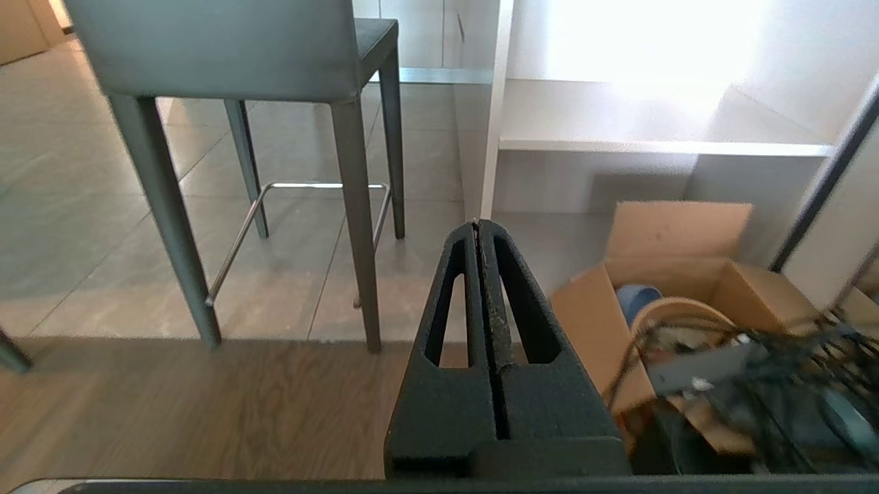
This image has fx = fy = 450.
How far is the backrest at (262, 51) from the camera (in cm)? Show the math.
True size: about 38.1 cm
Edge pixels: (86, 51), (357, 51)
Size in pixels = 357 - 86 = 271 px
Depth = focal length * true size / size in pixels = 450 * 38.1 / 271 = 63.3 cm
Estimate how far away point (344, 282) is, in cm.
115.0
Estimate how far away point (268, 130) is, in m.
1.924
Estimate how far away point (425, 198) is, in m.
1.495
